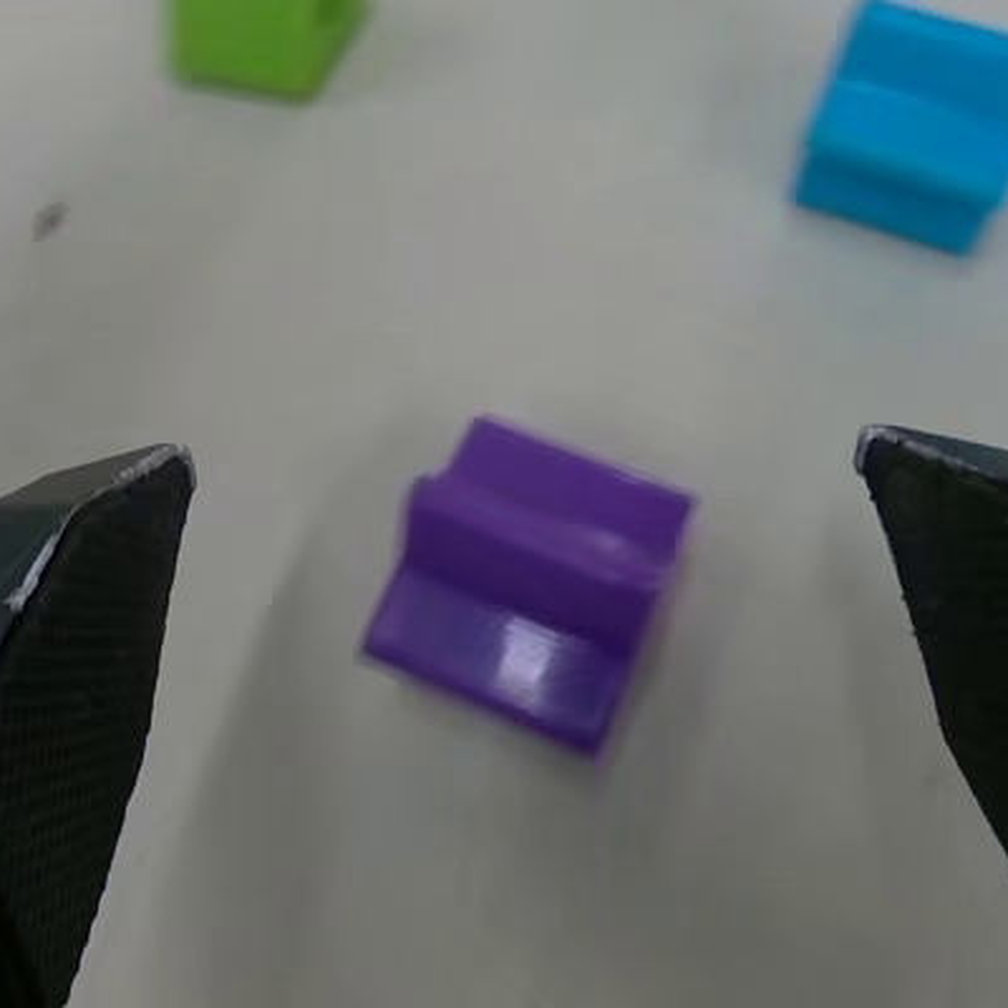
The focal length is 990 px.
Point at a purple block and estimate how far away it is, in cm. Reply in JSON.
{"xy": [543, 553], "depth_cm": 11.1}
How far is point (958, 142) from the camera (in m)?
0.136
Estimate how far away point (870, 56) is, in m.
0.139
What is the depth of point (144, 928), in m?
0.107
